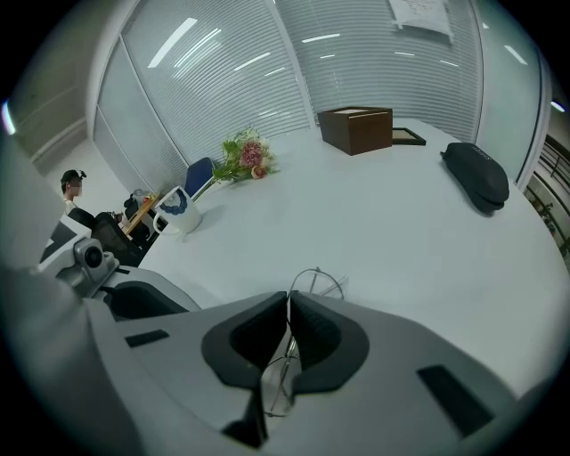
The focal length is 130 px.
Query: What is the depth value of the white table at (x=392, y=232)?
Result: 131 millimeters.
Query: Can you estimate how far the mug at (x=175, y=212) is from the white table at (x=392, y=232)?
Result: 360 millimeters.
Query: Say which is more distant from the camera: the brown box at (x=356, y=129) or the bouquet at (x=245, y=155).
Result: The bouquet.
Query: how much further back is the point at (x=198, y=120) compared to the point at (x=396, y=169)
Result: 472 millimeters.
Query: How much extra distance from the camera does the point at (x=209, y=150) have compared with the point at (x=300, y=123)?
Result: 214 millimeters.
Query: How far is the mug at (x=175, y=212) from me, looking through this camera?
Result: 226 millimeters.
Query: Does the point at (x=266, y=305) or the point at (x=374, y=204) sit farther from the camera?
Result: The point at (x=374, y=204).
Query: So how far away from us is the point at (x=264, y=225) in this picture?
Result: 207 millimeters.
